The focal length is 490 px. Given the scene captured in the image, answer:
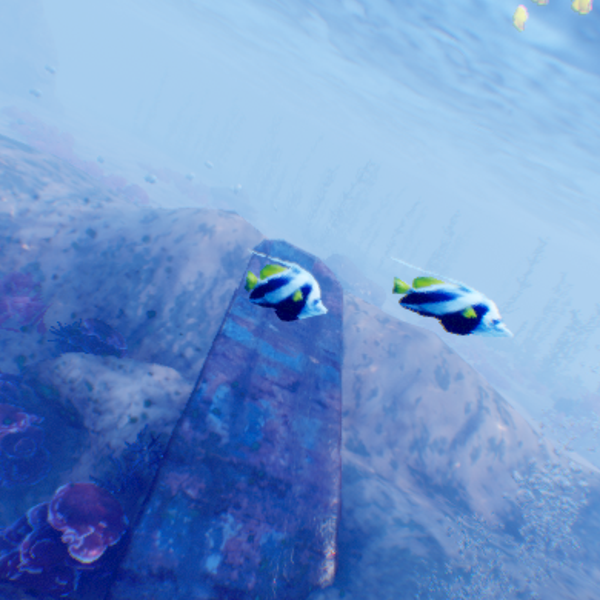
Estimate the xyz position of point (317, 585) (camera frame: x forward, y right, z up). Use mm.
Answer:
(5998, 211, -3573)

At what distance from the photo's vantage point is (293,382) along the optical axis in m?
7.32

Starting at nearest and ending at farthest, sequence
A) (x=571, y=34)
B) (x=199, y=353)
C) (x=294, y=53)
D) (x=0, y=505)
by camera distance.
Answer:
(x=0, y=505)
(x=199, y=353)
(x=571, y=34)
(x=294, y=53)

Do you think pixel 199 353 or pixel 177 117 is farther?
pixel 177 117

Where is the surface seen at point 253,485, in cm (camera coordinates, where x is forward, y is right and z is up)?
(631, -62, -243)

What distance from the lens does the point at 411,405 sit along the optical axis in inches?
380

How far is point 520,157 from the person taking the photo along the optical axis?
118 feet

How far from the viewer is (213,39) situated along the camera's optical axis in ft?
183

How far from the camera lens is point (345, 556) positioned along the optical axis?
6468mm

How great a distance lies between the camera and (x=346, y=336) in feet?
33.5

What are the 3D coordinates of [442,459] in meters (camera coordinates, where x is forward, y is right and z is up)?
(9.29, 2.68, -3.04)

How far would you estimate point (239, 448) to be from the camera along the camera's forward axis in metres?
6.49

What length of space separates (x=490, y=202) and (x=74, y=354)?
7021 centimetres

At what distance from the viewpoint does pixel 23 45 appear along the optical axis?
38283mm

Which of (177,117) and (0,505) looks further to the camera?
(177,117)

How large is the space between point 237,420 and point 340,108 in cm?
5554

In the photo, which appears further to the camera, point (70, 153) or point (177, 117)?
point (177, 117)

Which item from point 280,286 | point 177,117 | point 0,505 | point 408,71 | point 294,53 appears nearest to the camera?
point 280,286

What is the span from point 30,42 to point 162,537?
145ft

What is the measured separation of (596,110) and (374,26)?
11084 mm

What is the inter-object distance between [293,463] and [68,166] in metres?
12.9

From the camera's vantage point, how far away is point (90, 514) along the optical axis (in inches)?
218

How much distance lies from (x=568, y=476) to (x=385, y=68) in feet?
92.8
